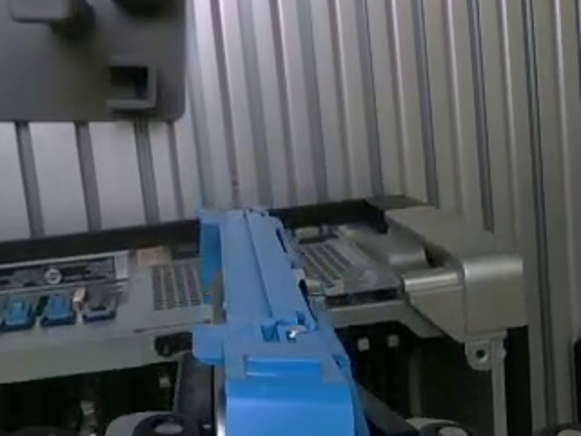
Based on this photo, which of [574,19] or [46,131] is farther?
[574,19]

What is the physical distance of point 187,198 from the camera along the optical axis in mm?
489

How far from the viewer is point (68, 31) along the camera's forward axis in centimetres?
44.5

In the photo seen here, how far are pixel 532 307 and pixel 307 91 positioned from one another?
237mm

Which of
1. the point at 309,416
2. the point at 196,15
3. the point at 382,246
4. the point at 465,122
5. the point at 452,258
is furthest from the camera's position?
the point at 465,122

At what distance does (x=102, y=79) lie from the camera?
0.46 m

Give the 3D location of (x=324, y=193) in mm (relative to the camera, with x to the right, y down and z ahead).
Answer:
(22, -18, 511)

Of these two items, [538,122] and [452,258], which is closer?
[452,258]

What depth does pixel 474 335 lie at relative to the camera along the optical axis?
1.196 feet

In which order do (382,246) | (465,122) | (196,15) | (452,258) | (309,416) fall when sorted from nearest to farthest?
(309,416), (452,258), (382,246), (196,15), (465,122)

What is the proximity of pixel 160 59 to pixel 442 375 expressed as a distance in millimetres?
266

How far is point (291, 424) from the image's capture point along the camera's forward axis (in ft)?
0.37

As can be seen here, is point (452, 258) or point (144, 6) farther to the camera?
point (144, 6)

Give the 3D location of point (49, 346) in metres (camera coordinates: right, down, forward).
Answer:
(-0.108, 0.057, 0.316)

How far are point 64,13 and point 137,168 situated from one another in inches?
6.66

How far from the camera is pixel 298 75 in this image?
0.49m

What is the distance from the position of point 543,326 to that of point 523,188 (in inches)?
4.26

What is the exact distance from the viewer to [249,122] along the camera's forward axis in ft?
1.61

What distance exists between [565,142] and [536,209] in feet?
0.17

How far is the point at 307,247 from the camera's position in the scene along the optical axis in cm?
45.0

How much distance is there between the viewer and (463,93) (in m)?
0.52

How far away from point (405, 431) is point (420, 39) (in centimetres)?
42.6

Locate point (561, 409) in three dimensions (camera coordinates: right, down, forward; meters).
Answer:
(0.205, 0.145, 0.589)
